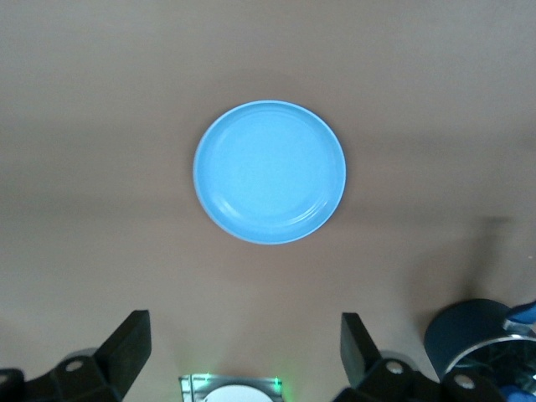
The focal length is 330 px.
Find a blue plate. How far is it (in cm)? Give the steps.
Position in the image: (270, 167)
Edges: (193, 172), (345, 172)
Size in pixels = 345 − 193 = 152 px
Physical size ≈ 20.4 cm
Distance = focal length × physical size ÷ size in pixels = 330 × 20.4 ÷ 152 = 44.3 cm
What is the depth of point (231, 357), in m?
0.601
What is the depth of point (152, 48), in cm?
39.0
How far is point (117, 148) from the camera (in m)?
0.442
